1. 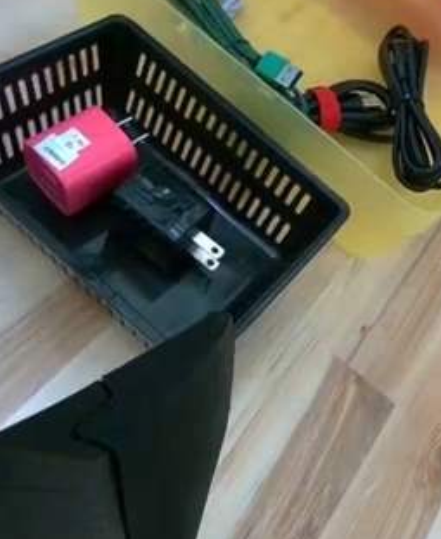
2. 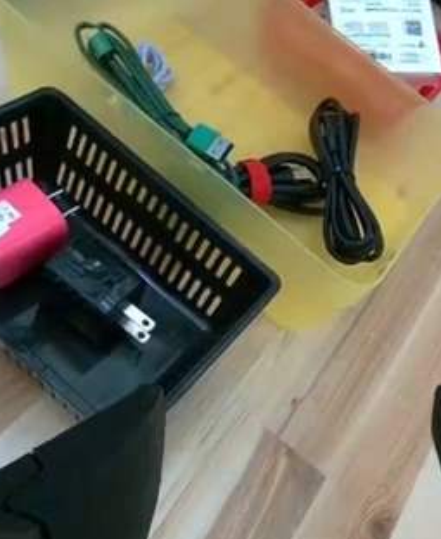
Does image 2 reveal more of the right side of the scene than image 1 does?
yes
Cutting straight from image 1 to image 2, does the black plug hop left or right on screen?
left
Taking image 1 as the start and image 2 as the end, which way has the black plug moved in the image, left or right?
left
